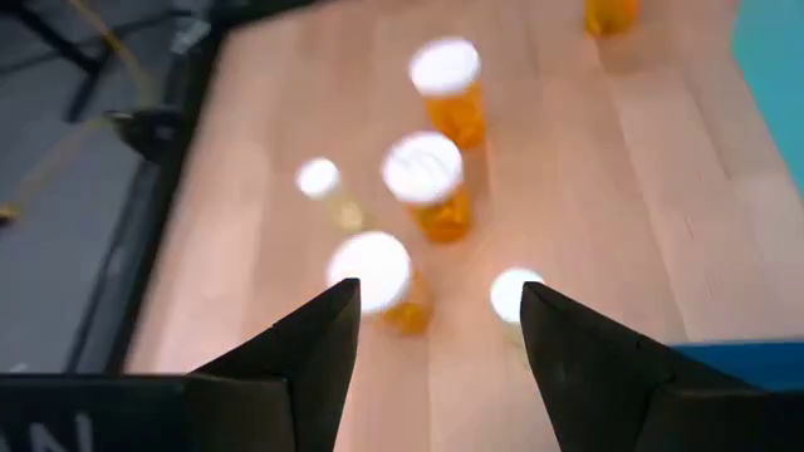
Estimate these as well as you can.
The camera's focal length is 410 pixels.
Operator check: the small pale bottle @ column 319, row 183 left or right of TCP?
Left.

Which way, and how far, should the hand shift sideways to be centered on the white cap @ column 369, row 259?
Left: 2.8 cm.

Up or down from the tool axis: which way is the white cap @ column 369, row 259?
Down.

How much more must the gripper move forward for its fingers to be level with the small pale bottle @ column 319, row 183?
14.9 cm.

